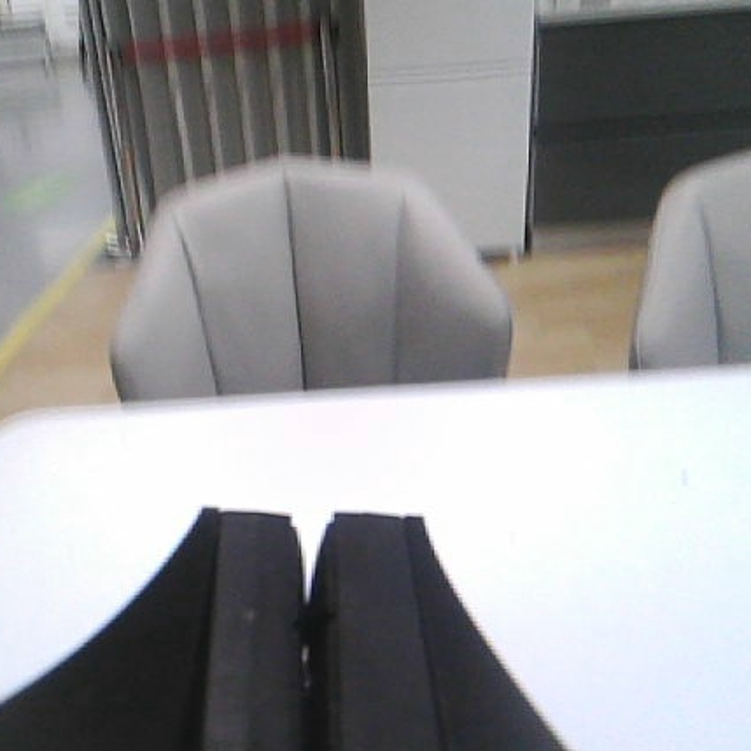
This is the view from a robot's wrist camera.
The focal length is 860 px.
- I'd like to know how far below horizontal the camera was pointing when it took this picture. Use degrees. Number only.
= 26
